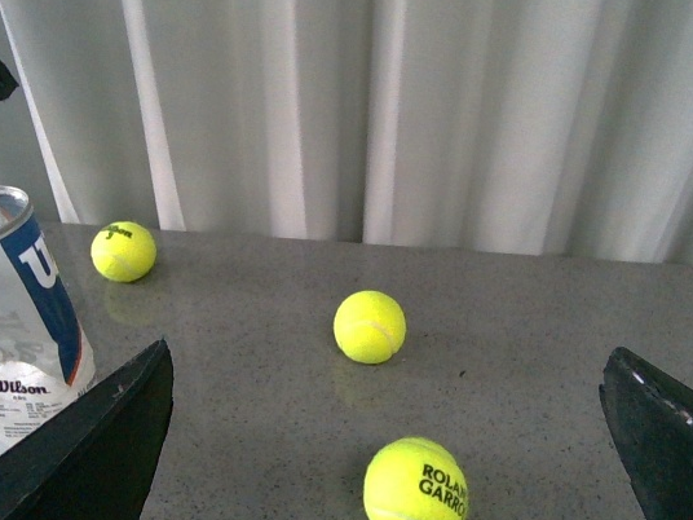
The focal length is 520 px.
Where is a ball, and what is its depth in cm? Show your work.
Pixel: (415, 496)
Edge pixels: (363, 492), (467, 492)
Size in the image = 467 − 363 = 104 px
Actual size ≈ 6.6 cm
Distance from the camera = focal length × actual size / size in the image = 520 × 6.6 / 104 = 33.0 cm
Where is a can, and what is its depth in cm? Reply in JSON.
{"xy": [1, 327], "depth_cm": 28.8}
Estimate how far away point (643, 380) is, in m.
0.087
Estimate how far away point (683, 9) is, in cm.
53.4
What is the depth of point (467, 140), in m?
0.641
